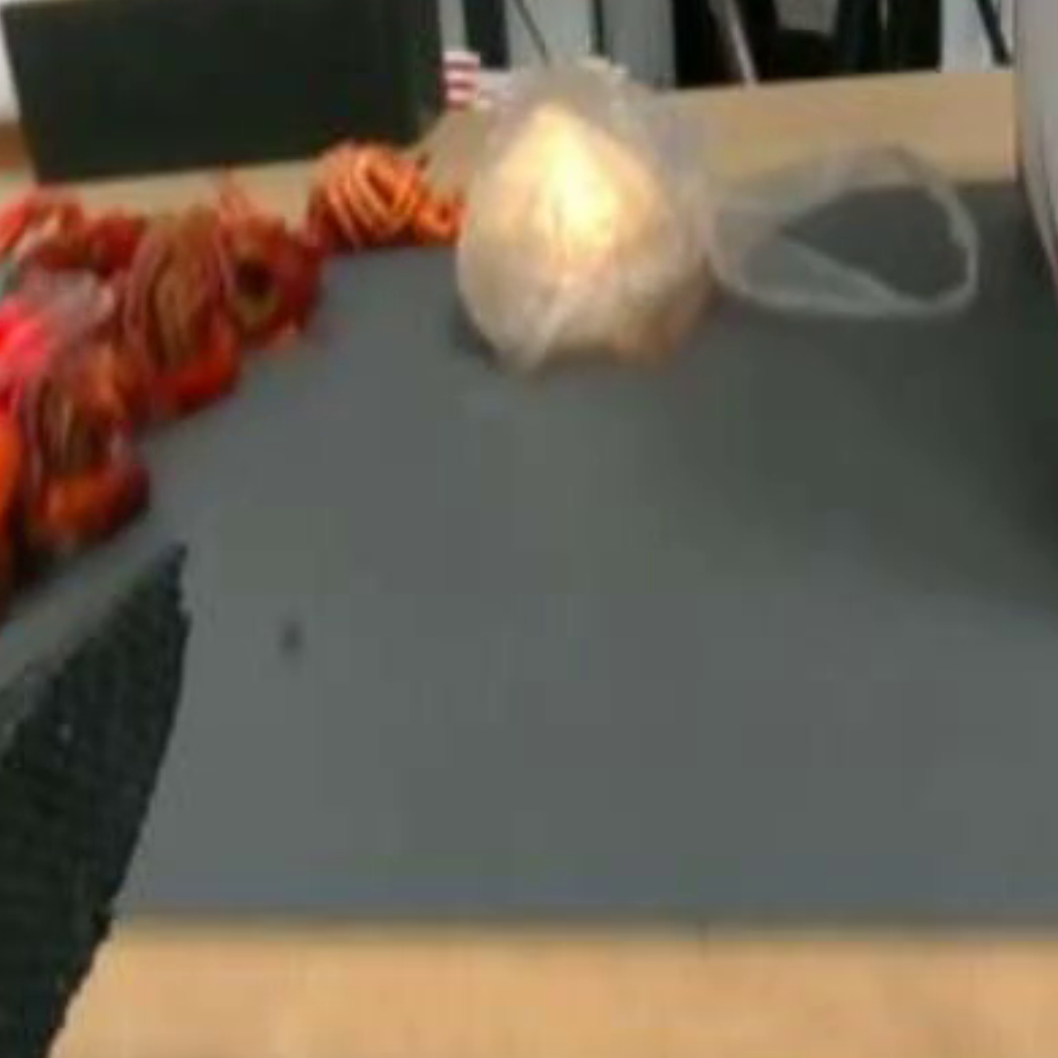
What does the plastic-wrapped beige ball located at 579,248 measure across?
about 77 mm
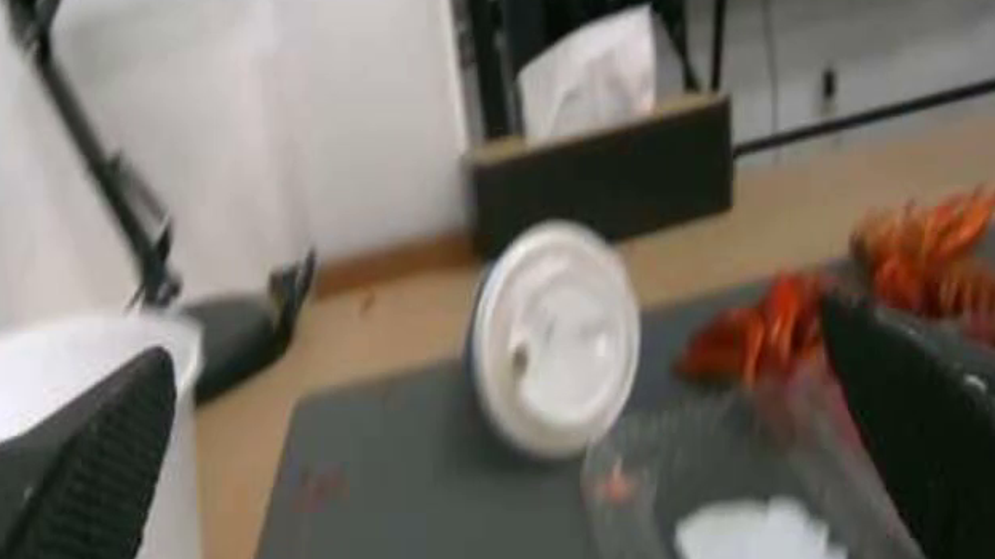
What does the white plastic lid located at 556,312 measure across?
about 91 mm
